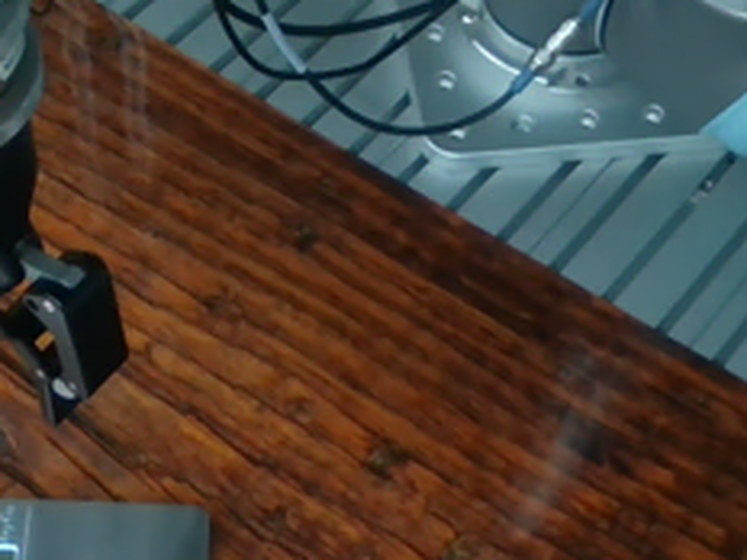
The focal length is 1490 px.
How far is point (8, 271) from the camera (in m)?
0.551
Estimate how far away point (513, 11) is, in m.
0.984
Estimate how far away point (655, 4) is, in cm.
89.0
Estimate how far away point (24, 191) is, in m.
0.538
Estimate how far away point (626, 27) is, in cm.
91.1
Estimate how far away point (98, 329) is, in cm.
56.5
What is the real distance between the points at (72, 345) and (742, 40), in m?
0.493
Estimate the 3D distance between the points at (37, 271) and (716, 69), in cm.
50.5
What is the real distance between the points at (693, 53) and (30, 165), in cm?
49.7
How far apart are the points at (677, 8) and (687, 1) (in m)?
0.013
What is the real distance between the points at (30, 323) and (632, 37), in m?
0.506
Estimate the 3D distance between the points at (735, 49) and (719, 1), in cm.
3.3
